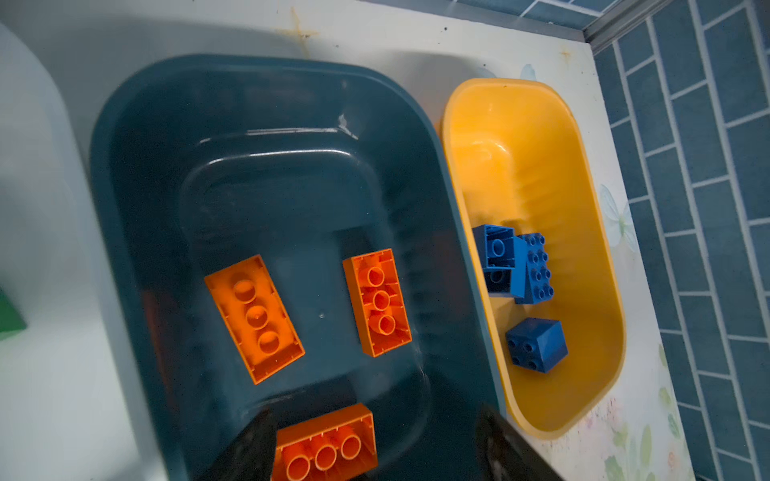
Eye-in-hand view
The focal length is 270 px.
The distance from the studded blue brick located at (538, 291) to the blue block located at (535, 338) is 4.2 centimeters.
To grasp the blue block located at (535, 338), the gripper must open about 4.9 centimeters.
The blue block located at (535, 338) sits 23.6 centimeters from the camera.
